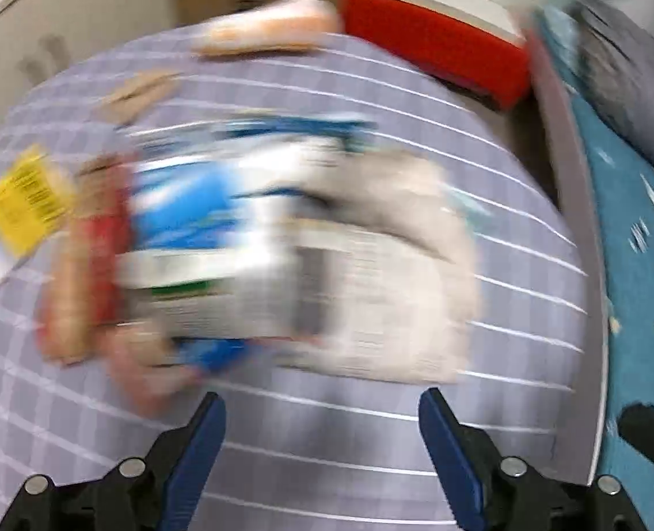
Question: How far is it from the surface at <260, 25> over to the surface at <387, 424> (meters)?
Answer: My estimate is 0.316 m.

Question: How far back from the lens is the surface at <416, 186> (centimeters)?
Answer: The depth is 20.6 cm.

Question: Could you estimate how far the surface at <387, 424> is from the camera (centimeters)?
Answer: Roughly 19.0 cm from the viewpoint.

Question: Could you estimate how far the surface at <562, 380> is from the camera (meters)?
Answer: It's 0.214 m away.

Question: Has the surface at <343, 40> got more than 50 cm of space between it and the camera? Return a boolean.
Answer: false

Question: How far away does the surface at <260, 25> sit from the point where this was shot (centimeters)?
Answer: The surface at <260, 25> sits about 24.6 cm away.

